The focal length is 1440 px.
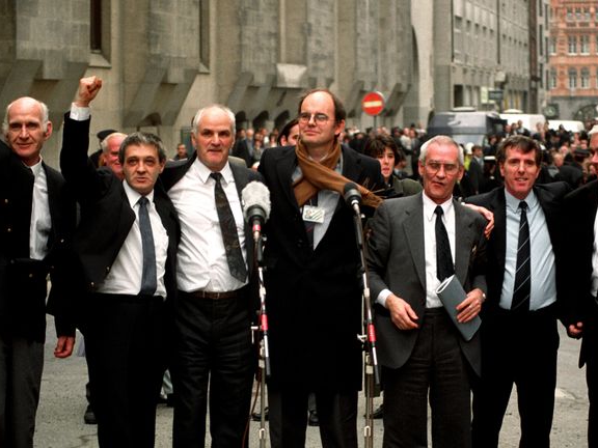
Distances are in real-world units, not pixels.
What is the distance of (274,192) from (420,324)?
102cm

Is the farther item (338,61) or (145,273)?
(338,61)

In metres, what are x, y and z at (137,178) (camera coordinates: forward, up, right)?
(7.42, 0.23, -0.83)

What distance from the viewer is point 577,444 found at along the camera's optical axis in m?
9.39

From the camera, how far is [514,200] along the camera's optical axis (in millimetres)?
7845

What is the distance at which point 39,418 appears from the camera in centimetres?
1026

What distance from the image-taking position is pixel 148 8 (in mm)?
31745

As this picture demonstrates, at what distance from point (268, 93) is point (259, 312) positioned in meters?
34.4

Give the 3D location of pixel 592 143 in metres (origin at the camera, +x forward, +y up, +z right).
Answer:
(7.88, 0.44, 1.61)

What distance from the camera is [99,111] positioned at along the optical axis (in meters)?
30.8

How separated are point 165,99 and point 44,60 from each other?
725cm

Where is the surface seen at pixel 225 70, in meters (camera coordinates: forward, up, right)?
(38.58, 4.11, -1.95)

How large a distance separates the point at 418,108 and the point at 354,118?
1669cm

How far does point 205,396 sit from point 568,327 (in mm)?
2026

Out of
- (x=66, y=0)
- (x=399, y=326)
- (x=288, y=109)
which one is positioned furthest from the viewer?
(x=288, y=109)

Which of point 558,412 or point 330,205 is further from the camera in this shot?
point 558,412

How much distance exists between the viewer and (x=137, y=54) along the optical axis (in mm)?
31953

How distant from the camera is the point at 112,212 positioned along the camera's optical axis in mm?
7376

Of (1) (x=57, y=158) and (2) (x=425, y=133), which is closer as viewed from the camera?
(1) (x=57, y=158)

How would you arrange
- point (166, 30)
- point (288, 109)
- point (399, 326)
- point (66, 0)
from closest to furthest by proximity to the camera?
point (399, 326), point (66, 0), point (166, 30), point (288, 109)

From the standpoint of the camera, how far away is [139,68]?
1258 inches

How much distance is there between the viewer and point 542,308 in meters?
7.78

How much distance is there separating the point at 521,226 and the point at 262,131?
29.6 m
